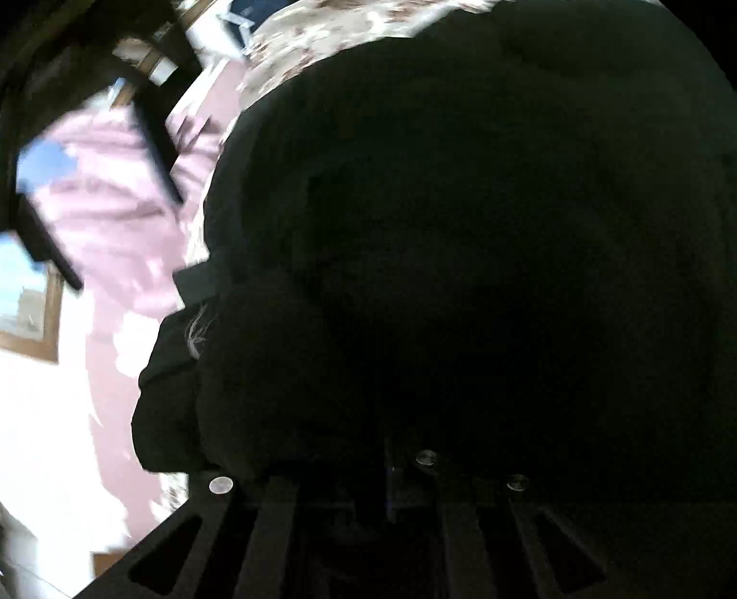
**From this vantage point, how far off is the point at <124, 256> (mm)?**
681

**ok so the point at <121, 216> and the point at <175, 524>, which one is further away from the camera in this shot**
point at <121, 216>

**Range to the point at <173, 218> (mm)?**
772

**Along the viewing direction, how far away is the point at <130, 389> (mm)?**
753

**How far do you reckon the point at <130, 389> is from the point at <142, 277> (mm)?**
405

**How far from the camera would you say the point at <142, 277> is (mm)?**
741

